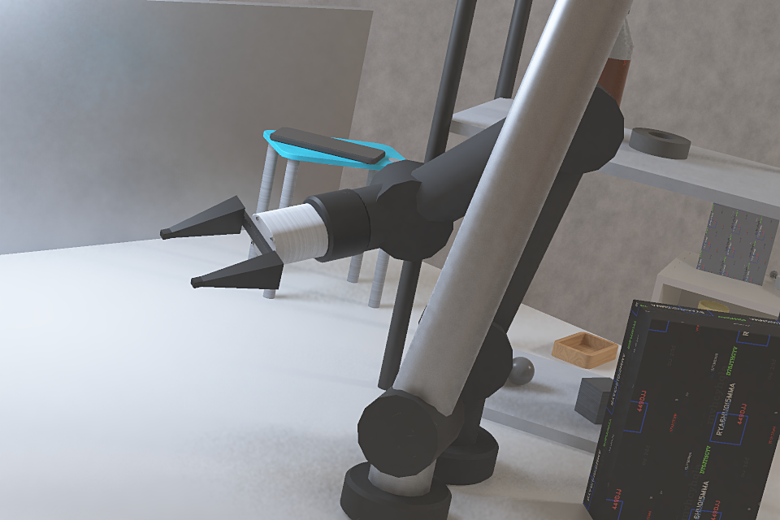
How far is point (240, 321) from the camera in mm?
2092

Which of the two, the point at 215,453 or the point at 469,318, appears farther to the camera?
the point at 215,453

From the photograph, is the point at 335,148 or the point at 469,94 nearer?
the point at 335,148

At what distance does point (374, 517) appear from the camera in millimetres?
1570

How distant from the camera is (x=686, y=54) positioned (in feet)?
15.445

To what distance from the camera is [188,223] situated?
5.662ft

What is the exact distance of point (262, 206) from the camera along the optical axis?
2272mm

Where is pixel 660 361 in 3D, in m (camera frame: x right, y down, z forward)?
(0.268, 0.101, 1.639)

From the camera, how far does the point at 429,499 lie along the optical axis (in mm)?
1588

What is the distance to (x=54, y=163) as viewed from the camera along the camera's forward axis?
7.143 feet

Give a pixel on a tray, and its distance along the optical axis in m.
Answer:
(584,350), 2.248 m

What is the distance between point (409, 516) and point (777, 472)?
0.582 meters

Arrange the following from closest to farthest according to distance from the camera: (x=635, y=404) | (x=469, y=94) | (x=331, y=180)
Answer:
(x=635, y=404)
(x=331, y=180)
(x=469, y=94)

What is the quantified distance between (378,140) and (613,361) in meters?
2.252

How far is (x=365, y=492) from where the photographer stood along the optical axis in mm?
1575

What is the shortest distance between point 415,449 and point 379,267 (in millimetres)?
709

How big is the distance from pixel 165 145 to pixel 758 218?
1.818 m

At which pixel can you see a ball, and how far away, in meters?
(522, 371), 2.003 meters

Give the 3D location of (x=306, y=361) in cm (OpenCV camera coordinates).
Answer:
(-10.1, 12.3, 199.8)
